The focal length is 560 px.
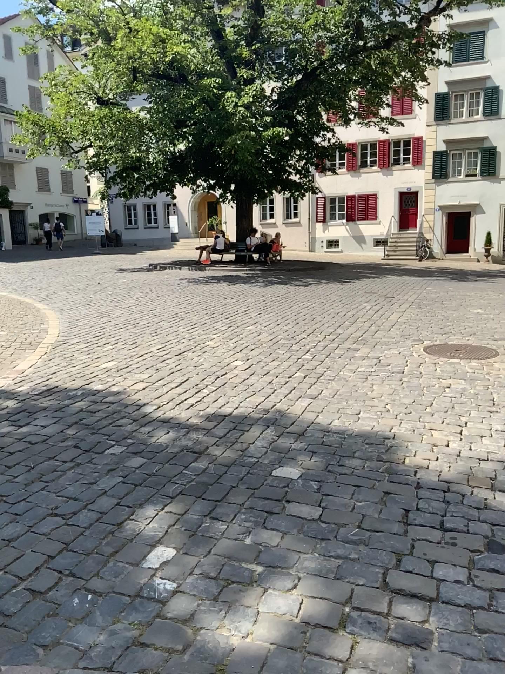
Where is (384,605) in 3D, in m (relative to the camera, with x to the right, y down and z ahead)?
(0.51, 1.05, 2.19)

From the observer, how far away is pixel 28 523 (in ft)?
9.30

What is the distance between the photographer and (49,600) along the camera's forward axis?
7.46 feet

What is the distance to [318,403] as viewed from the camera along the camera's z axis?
4566mm

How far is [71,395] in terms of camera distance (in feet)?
16.1

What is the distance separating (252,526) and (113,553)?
0.67 metres

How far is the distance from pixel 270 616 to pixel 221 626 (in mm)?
195

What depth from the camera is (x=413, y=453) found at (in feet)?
11.8

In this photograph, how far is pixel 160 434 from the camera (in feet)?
13.1

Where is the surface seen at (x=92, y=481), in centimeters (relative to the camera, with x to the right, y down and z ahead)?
(-94, 86, 327)

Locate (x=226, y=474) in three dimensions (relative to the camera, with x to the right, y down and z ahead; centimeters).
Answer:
(-16, 83, 336)

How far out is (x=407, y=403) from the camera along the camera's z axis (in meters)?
4.50

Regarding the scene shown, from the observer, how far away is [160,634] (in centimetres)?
206

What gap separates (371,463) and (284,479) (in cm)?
58

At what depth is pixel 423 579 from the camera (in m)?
2.34

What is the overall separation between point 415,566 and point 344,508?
1.83 feet

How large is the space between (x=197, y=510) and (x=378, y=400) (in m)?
2.14
